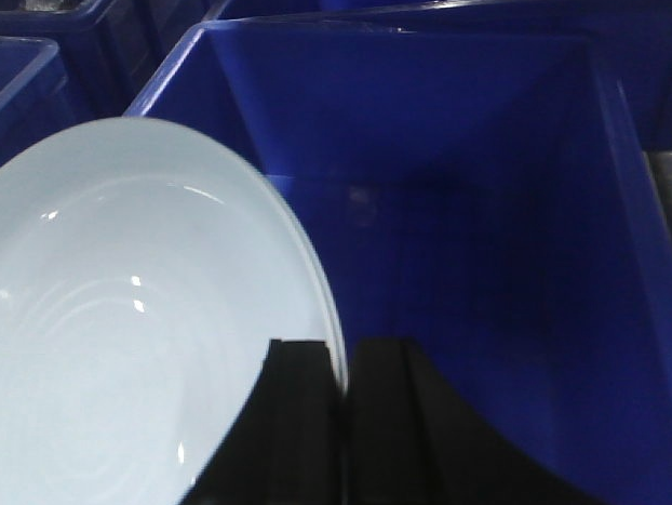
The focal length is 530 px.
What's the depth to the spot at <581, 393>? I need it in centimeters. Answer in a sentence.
From the lens, the spot at <581, 393> is about 34.9 centimeters away.
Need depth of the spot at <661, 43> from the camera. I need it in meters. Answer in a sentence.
The distance between the lens and the spot at <661, 43> is 0.443 meters.
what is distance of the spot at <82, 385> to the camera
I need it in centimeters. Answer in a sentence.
The camera sees the spot at <82, 385> at a depth of 15.7 centimeters.
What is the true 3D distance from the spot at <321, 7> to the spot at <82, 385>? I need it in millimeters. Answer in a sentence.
The spot at <321, 7> and the spot at <82, 385> sit about 715 millimeters from each other.
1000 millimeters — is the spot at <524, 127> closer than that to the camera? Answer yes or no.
yes
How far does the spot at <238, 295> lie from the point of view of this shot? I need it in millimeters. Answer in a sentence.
The camera sees the spot at <238, 295> at a depth of 145 millimeters.
